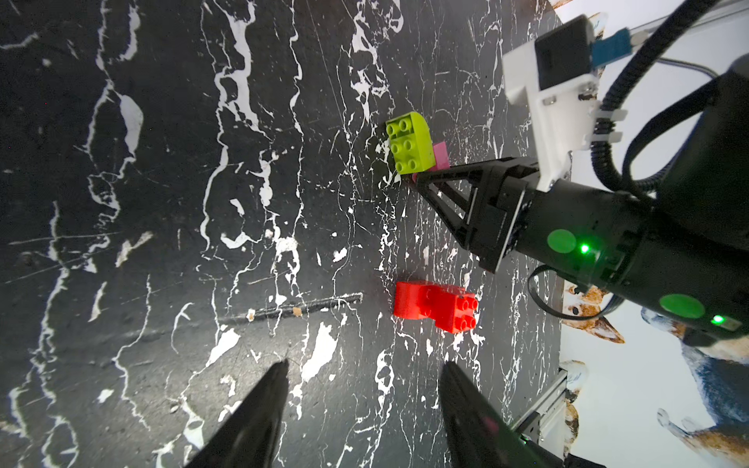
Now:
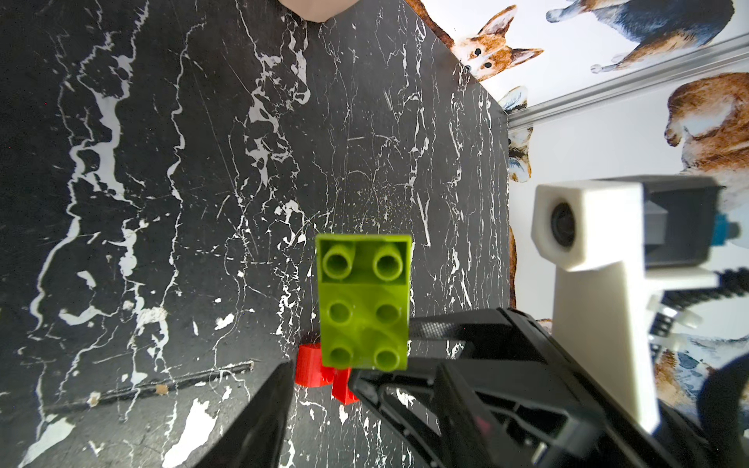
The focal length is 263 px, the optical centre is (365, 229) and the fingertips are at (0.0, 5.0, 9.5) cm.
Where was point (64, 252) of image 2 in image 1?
[219, 179]
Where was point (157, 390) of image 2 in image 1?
[293, 311]
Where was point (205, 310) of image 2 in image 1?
[325, 243]
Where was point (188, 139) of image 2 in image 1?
[304, 68]
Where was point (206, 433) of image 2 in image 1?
[330, 353]
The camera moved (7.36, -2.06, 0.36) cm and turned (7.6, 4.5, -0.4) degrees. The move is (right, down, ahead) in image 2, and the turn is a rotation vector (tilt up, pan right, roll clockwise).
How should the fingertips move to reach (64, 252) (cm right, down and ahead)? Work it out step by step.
Same point in image 1: (219, 179)
Lens distortion: small
Corrected for the turn = (219, 179) rotated by (-7.6, -4.5, 0.4) degrees = (194, 212)
Parallax in x = 194 - 64 = 130 px
Pixels from centre = 194 - 365 = -171 px
Depth = (focal length * move right - pixels from centre * move ahead) / parallax = (263 * 7.36 - (-171) * 0.36) / 130 = (1935.68 - (-61.56)) / 130 = 1997.24 / 130 = 15.4 cm
Right of the camera ~ -17.8 cm
Down from the camera ~ 1.3 cm
Offset = (right, down, depth) - fingertips = (-17.8, 1.3, 15.4) - (0.0, 5.0, 9.5) = (-17.8, -3.7, 5.9) cm
Between the fingers? no
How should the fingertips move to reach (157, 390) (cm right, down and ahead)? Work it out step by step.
Same point in image 1: (293, 311)
Lens distortion: small
Corrected for the turn = (293, 311) rotated by (-7.6, -4.5, 0.4) degrees = (265, 353)
Parallax in x = 265 - 157 = 108 px
Pixels from centre = 265 - 365 = -100 px
Depth = (focal length * move right - pixels from centre * move ahead) / parallax = (263 * 7.36 - (-100) * 0.36) / 108 = (1935.68 - (-36)) / 108 = 1971.68 / 108 = 18.3 cm
Right of the camera ~ -14.6 cm
Down from the camera ~ 10.6 cm
Offset = (right, down, depth) - fingertips = (-14.6, 10.6, 18.3) - (0.0, 5.0, 9.5) = (-14.6, 5.6, 8.8) cm
Between the fingers? no
